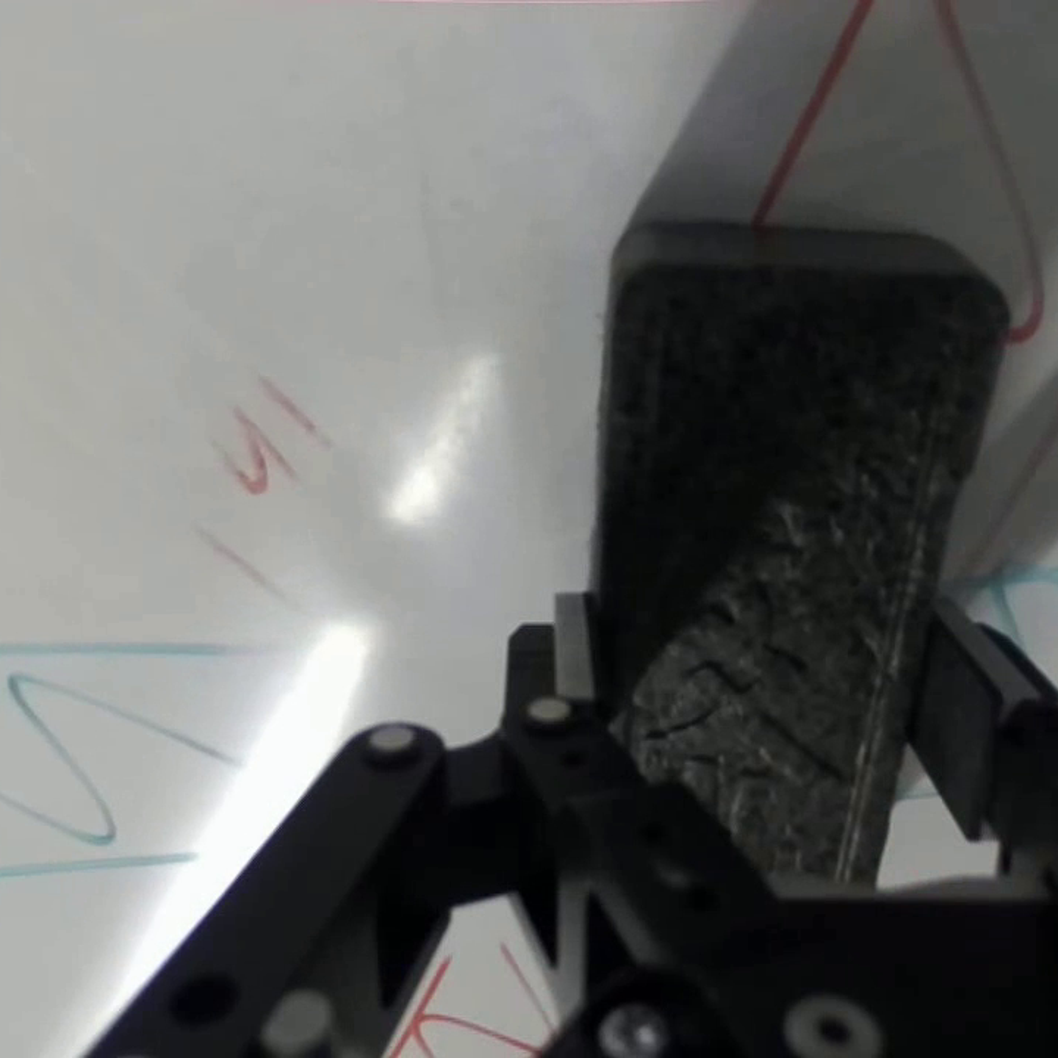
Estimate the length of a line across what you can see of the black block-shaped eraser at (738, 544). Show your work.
Actual span ≈ 4.9 cm
Edges: (597, 532), (941, 563)
Apparent span = sqrt((941 - 597)^2 + (563 - 532)^2) = 345 px
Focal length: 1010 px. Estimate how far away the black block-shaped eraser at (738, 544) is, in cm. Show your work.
Depth = focal length * actual span / apparent span = 1010 * 4.9 / 345 = 14.3 cm
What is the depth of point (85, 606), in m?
0.20
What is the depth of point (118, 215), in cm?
16.0
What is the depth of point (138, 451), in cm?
18.0
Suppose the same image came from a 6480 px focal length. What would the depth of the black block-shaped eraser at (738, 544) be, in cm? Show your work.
Depth = focal length * actual span / apparent span = 6480 * 4.9 / 345 = 92.0 cm
